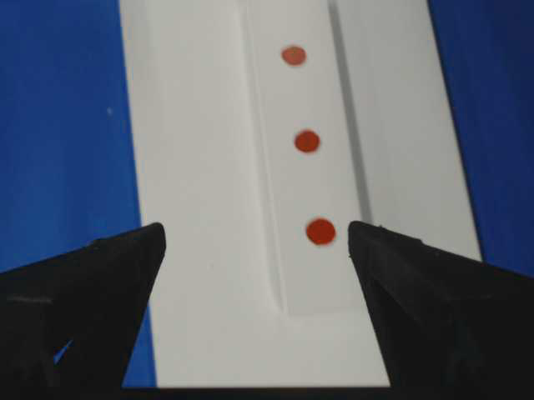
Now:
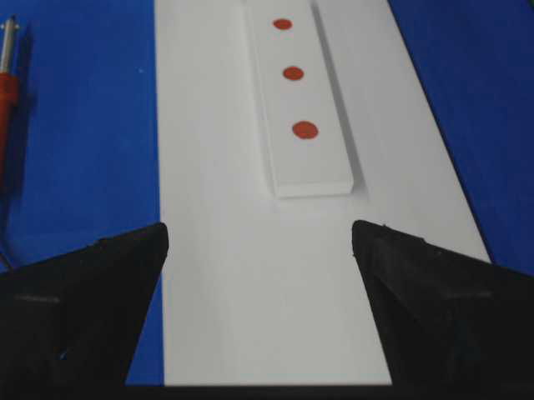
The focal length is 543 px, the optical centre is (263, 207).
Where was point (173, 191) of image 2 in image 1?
[169, 310]
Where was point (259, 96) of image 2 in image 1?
[264, 164]
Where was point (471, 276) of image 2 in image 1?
on the gripper
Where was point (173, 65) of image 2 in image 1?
[156, 113]
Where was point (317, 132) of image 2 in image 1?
[333, 235]
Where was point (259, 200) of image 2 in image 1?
[266, 320]
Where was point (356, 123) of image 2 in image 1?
[377, 205]
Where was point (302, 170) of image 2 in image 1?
[316, 289]
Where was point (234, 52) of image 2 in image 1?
[233, 90]
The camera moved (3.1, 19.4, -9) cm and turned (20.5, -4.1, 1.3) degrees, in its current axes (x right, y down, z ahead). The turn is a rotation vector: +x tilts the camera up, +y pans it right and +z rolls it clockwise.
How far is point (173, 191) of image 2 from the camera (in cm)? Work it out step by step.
Same point in image 1: (169, 310)
Lens distortion: small
Corrected for the turn = (169, 310) rotated by (-20.5, 4.1, -1.3) degrees = (203, 536)
Shift in y = 536 - 191 = 345 px
Pixels from centre = 536 - 207 = 329 px
Depth = (focal length · move down - pixels from centre · move ahead) / shift = (543 · 19.4 - 329 · (-9)) / 345 = (10534.2 - (-2961)) / 345 = 13495.2 / 345 = 39.1 cm
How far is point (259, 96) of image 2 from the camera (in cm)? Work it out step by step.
Same point in image 1: (264, 164)
Lens distortion: small
Corrected for the turn = (264, 164) rotated by (-20.5, 4.1, -1.3) degrees = (305, 362)
Shift in y = 362 - 96 = 266 px
Pixels from centre = 362 - 207 = 155 px
Depth = (focal length · move down - pixels from centre · move ahead) / shift = (543 · 19.4 - 155 · (-9)) / 266 = (10534.2 - (-1395)) / 266 = 11929.2 / 266 = 44.8 cm
